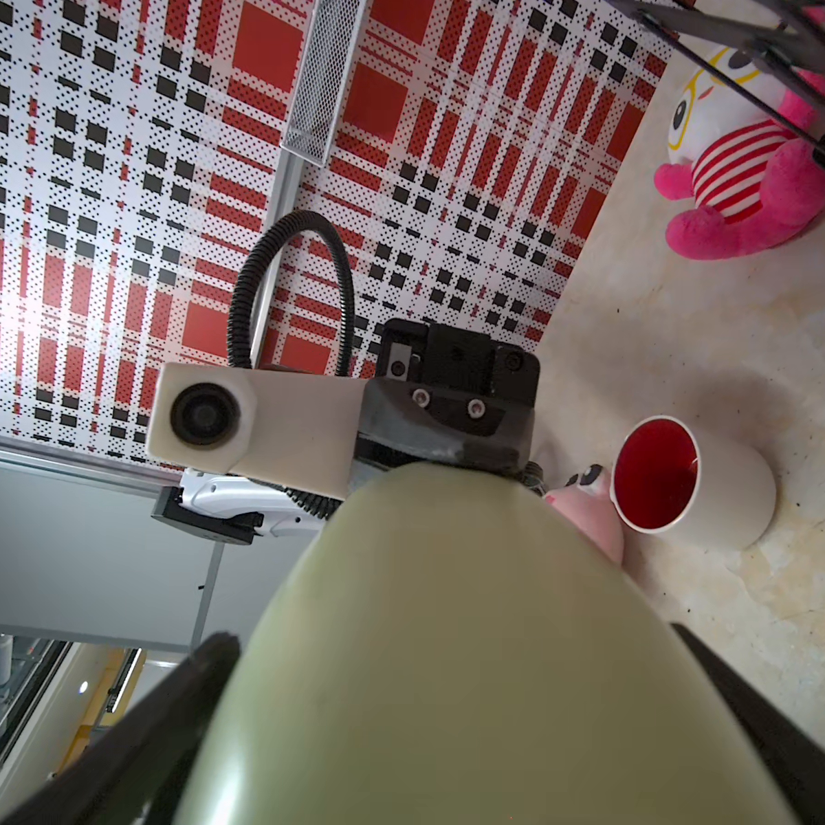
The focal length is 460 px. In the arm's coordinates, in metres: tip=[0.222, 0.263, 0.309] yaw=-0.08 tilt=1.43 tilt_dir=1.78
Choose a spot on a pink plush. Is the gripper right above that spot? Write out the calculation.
Pink plush: pixel (580, 500)
Spot straight below the gripper: (443, 669)
Offset right in the picture ~ -0.178 m (as if seen from straight overhead; perspective puts the point's pixel right of the landing spot)
Offset up in the picture ~ 0.218 m
Picture right, in the arm's axes = (cos(yaw), sin(yaw)) = (cos(-0.08), sin(-0.08)) = (0.997, -0.080)
Picture up, in the arm's axes = (-sin(yaw), cos(yaw)) = (0.080, 0.997)
Move = offset right * picture right + offset up * picture up = -0.178 * (0.997, -0.080) + 0.218 * (0.080, 0.997) = (-0.160, 0.232) m
Target = tip + move = (0.222, 0.263) + (-0.160, 0.232) = (0.062, 0.495) m
Length of the move = sqrt((-0.160)**2 + 0.232**2) = 0.282 m
Lined up (within 0.02 m)? 0.282 >= 0.02, so no
